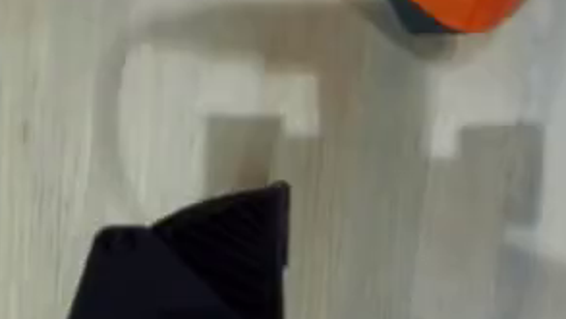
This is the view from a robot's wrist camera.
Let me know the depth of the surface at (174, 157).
16.3 inches.
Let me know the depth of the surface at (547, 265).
16.2 inches.
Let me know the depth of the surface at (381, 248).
16.4 inches.
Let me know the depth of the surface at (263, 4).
15.7 inches.
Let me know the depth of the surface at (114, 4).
15.9 inches.
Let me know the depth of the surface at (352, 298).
16.6 inches.
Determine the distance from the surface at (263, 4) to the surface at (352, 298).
7.1 inches.
